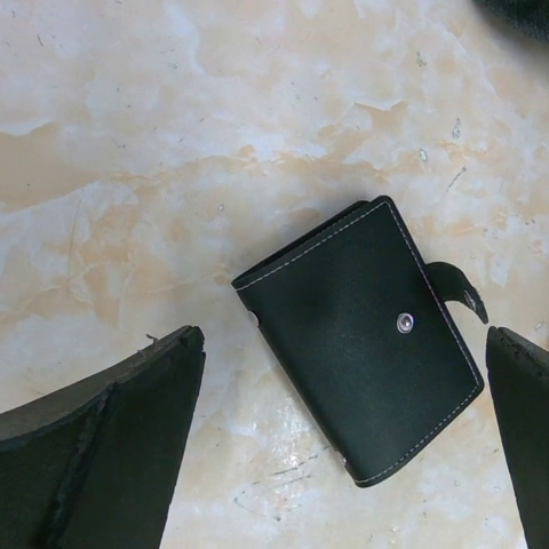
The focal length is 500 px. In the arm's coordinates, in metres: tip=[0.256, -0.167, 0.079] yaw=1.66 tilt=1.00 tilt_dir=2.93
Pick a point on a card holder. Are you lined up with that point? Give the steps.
Card holder: pixel (343, 296)
Going straight down, the gripper lands at: (291, 330)
Offset right in the picture ≈ 0.021 m
Offset up in the picture ≈ 0.013 m
Picture right, in the arm's axes = (cos(yaw), sin(yaw)) = (cos(1.66), sin(1.66)) = (-0.089, 0.996)
Picture up, in the arm's axes = (-sin(yaw), cos(yaw)) = (-0.996, -0.089)
Move = offset right · picture right + offset up · picture up = 0.021 · (-0.089, 0.996) + 0.013 · (-0.996, -0.089) = (-0.015, 0.020) m
Target = tip + move = (0.256, -0.167) + (-0.015, 0.020) = (0.241, -0.147) m
Distance to move = √((-0.015)² + 0.020²) = 0.025 m
Lined up (within 0.02 m)? 0.025 ≥ 0.02, so no
